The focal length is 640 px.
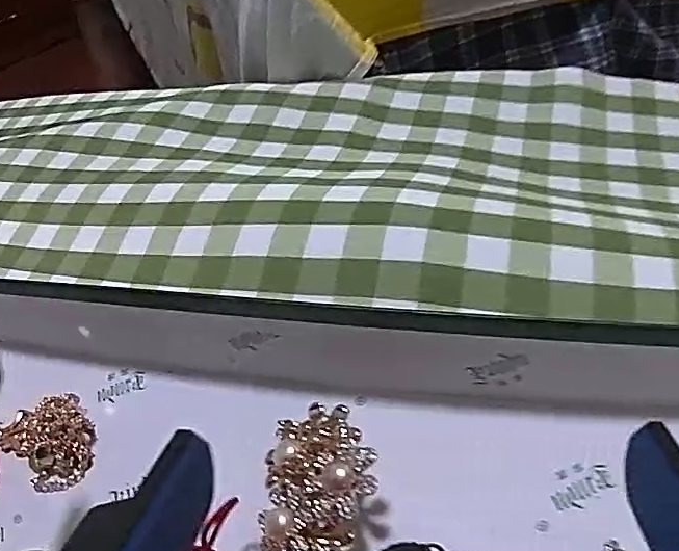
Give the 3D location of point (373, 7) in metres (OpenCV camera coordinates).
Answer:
(0.018, -0.160, 0.357)

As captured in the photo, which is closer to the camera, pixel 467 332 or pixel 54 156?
pixel 467 332

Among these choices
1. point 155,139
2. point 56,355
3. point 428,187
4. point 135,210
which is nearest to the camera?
point 56,355

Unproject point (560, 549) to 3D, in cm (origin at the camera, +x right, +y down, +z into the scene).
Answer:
(5.4, 6.9, 14.2)

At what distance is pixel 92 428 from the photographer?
0.189 meters

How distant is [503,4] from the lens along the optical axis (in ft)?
1.268

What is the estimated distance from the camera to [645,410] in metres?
0.162

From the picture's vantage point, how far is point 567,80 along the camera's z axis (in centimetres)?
31.3

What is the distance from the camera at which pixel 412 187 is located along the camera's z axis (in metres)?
0.242

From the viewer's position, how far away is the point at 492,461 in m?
0.163

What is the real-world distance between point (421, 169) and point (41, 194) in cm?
18.6

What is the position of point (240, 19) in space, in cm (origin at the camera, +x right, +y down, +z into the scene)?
(-7.1, -17.4, 40.7)

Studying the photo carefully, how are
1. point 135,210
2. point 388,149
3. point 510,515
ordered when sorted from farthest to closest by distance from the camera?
point 388,149 → point 135,210 → point 510,515

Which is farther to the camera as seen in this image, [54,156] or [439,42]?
[439,42]

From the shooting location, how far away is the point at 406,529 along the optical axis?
15.4 cm

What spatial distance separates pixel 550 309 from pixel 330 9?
23.3cm

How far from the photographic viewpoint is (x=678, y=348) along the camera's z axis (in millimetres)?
147

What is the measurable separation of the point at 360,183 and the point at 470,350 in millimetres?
104

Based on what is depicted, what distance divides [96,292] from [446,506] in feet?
0.398

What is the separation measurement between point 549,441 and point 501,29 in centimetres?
32.0

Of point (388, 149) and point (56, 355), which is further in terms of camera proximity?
point (388, 149)

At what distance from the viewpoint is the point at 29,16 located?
5.606ft

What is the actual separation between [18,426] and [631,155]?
0.286 m
